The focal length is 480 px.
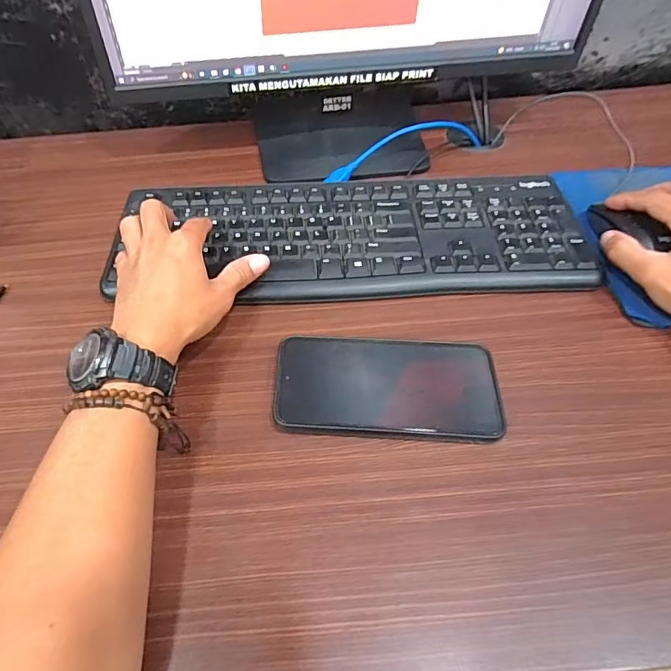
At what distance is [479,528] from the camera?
1.034 ft

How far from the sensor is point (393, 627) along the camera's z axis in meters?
0.28

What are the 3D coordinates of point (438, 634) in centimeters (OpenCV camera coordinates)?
(5.5, 16.6, 28.0)

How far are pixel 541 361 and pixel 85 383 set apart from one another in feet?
1.10

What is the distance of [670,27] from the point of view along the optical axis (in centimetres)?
64.8

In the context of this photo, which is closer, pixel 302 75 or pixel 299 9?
pixel 299 9

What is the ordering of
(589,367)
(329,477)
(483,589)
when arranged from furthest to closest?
(589,367) → (329,477) → (483,589)

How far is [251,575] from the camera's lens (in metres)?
0.29

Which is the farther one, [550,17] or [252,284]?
[550,17]

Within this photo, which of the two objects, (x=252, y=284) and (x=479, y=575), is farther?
(x=252, y=284)

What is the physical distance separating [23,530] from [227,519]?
119mm

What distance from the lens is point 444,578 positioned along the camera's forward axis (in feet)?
0.97

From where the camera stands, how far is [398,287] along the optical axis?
0.42m

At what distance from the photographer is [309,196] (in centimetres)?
48.1

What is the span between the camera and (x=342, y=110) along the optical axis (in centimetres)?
58.3

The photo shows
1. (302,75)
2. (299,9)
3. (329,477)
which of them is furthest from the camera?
(302,75)

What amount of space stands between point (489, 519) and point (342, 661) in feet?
0.40

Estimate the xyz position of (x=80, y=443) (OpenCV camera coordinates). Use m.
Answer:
(-0.148, 0.062, 0.259)

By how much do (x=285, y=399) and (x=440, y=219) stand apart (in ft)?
0.78

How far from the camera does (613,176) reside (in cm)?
53.8

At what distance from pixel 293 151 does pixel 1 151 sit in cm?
37.0

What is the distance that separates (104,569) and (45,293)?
0.29 meters

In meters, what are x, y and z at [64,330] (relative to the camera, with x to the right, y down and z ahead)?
(-0.239, -0.005, 0.389)
